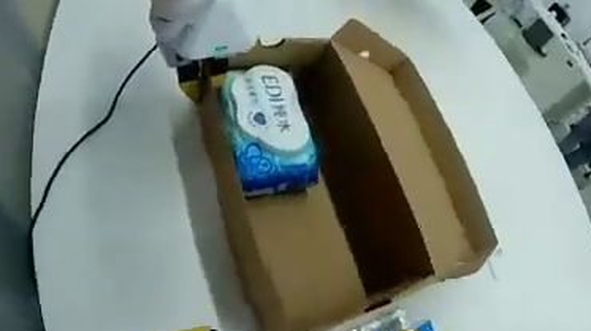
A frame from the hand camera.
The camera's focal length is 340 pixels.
[INFO] the blue plastic pack located at x=270, y=138 physical width: 80 mm
[INFO] lens-to-blue plastic pack located at x=270, y=138 distance: 312 mm
